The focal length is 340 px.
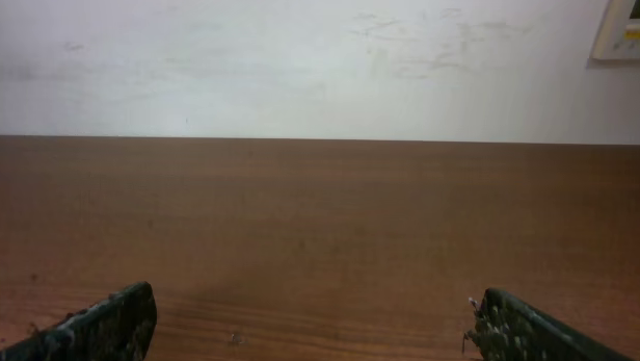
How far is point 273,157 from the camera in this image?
0.57 m

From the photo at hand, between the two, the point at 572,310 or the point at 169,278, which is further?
the point at 169,278

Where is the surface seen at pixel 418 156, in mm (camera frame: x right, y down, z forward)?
(162, -40, 557)

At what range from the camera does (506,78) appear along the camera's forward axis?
0.54 meters

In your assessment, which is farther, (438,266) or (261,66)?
(261,66)

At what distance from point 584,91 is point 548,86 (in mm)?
57

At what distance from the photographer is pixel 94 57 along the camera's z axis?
0.61 meters

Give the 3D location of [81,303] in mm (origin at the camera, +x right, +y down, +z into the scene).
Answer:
(-225, 116, 316)

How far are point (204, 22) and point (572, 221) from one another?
0.61m

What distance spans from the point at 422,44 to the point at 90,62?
0.59 meters

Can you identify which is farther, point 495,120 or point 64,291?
point 495,120

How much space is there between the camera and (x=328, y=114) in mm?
611

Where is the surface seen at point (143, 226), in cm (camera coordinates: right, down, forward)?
(-21.8, 5.7, 41.6)

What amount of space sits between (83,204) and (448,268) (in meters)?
0.48

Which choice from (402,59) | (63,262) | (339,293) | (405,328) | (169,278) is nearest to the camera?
(405,328)

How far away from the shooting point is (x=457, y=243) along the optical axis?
369 millimetres

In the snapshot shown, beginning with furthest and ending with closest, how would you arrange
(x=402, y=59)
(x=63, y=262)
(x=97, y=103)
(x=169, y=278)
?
1. (x=97, y=103)
2. (x=402, y=59)
3. (x=63, y=262)
4. (x=169, y=278)

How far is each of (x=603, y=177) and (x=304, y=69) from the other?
481mm

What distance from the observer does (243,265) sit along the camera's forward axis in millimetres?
352

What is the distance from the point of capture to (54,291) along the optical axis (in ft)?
1.08

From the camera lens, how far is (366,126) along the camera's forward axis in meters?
0.61

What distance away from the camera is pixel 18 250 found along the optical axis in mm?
386

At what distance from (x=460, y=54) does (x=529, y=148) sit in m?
0.20
